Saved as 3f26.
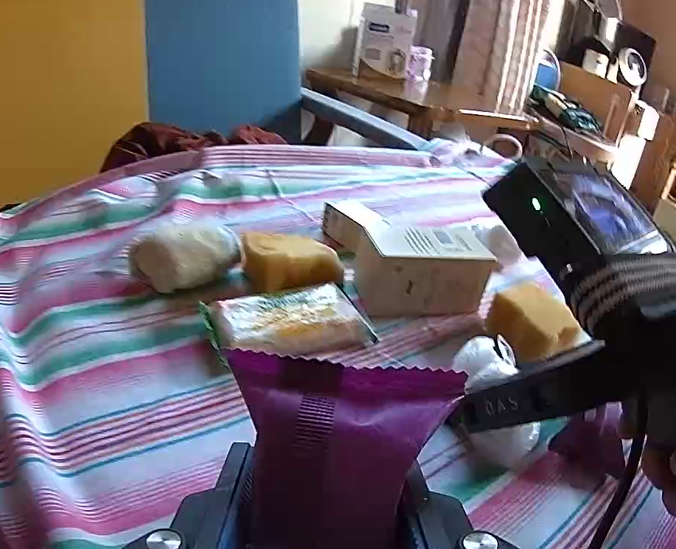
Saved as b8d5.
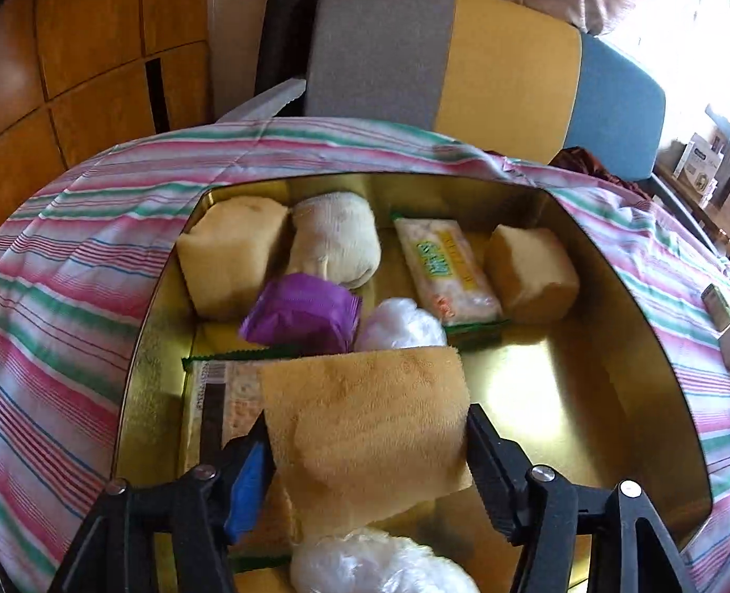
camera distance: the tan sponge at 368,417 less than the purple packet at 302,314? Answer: Yes
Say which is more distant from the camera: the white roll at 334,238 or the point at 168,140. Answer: The point at 168,140 is further away.
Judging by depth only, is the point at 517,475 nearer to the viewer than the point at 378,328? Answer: Yes
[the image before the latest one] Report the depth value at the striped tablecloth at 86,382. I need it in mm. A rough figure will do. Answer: The depth is 229 mm.
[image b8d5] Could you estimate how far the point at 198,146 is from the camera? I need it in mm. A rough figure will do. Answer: About 375 mm.
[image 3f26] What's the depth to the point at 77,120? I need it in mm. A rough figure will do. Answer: 770 mm.
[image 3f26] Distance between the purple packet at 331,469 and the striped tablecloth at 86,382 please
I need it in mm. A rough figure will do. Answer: Just about 203 mm.
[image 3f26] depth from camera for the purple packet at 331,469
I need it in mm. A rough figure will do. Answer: Estimated at 89 mm.
